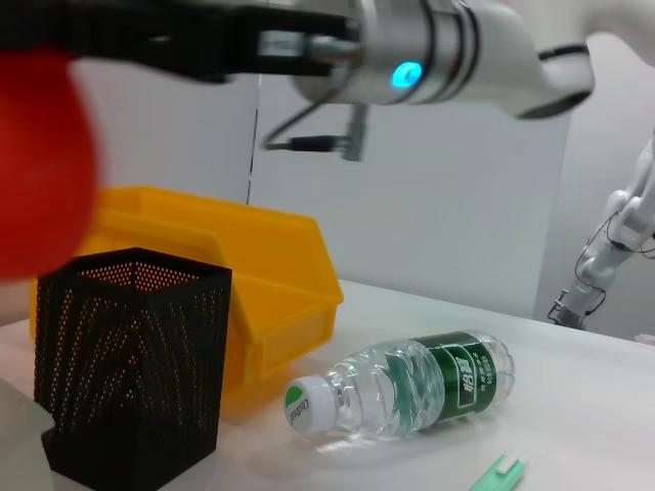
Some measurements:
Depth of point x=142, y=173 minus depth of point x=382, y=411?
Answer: Subtracting the depth of point x=382, y=411 from that of point x=142, y=173 gives 28 centimeters.
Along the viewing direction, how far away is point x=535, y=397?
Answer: The camera depth at point x=535, y=397 is 52 centimeters.
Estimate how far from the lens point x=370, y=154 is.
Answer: The z-distance from the camera to point x=370, y=154 is 82 centimeters.
